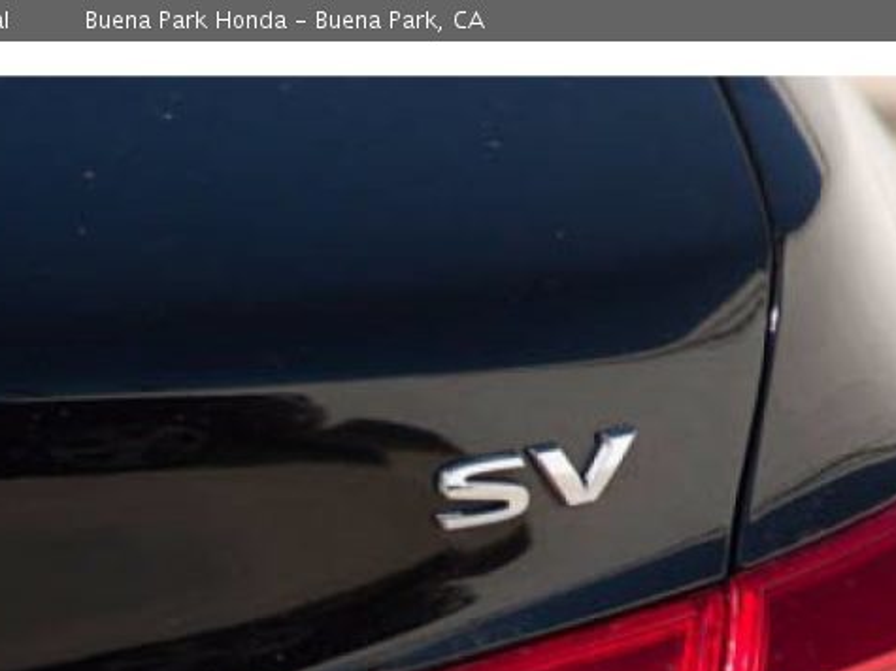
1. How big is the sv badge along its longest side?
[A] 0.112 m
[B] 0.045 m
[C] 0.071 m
C
